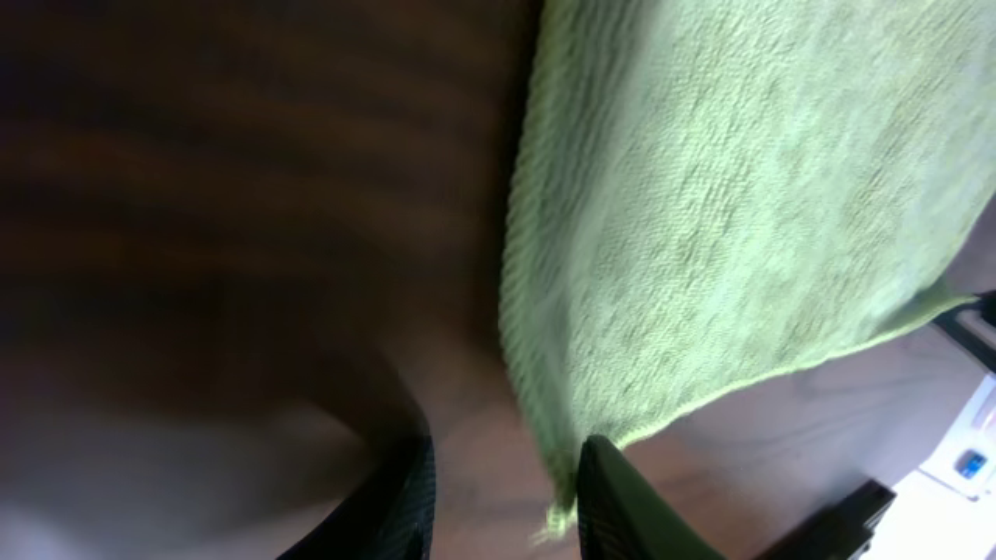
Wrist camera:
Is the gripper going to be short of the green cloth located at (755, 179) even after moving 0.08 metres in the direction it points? No
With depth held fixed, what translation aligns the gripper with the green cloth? For the TCP to aim directly at the green cloth, the required in-plane correction is 0.061 metres to the right and 0.041 metres up.
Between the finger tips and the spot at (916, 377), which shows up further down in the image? The finger tips are further down in the image.
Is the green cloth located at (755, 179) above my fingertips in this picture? Yes.
